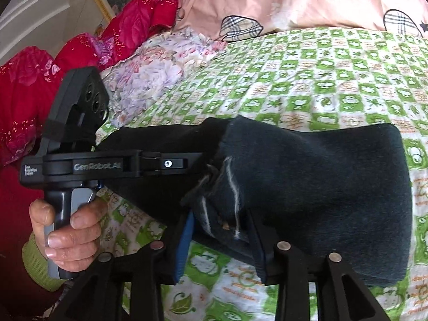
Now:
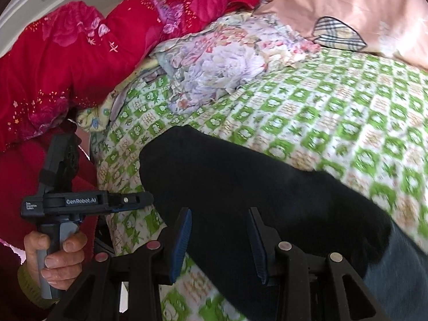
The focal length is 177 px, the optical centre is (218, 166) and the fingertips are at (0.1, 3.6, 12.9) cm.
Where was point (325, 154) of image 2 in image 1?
[218, 112]
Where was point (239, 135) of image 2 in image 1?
[161, 124]
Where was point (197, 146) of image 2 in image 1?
[129, 137]
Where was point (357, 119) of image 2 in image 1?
[248, 82]
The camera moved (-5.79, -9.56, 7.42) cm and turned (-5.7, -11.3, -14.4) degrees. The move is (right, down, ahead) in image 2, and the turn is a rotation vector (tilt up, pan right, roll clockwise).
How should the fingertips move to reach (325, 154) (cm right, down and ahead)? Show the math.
Same point in image 1: (218, 112)
Lens distortion: noticeable, but triangulation still works here
Corrected for the turn = (218, 112) rotated by (5.7, 11.3, 14.4) degrees = (270, 97)
Parallax in y = 97 - 154 = -57 px
Pixels from centre = 97 - 166 = -69 px
Depth = (focal length × move down - pixels from centre × move ahead) / parallax = (177 × (-9.56) - (-69) × 7.42) / (-57) = (-1692.12 - (-511.98)) / (-57) = -1180.14 / (-57) = 20.7 cm
Right of the camera ≈ 14.3 cm
Down from the camera ≈ -1.7 cm
Offset = (right, down, depth) - fingertips = (14.3, -1.7, 20.7) - (0.1, 3.6, 12.9) = (14.2, -5.3, 7.8) cm
Would the fingertips close on that exact spot? no
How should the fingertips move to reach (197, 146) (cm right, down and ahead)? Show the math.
Same point in image 1: (129, 137)
Lens distortion: too large to triangulate
Depth by eye ≈ 26.4 cm
Right of the camera = (x - centre x) × depth / focal length = (197 - 218) × 26.4 / 177 = -3.1 cm
Down from the camera = (y - centre y) × depth / focal length = (146 - 166) × 26.4 / 177 = -3.0 cm
Offset = (right, down, depth) - fingertips = (-3.1, -3.0, 26.4) - (0.1, 3.6, 12.9) = (-3.2, -6.6, 13.5) cm
Would the fingertips close on that exact spot? no
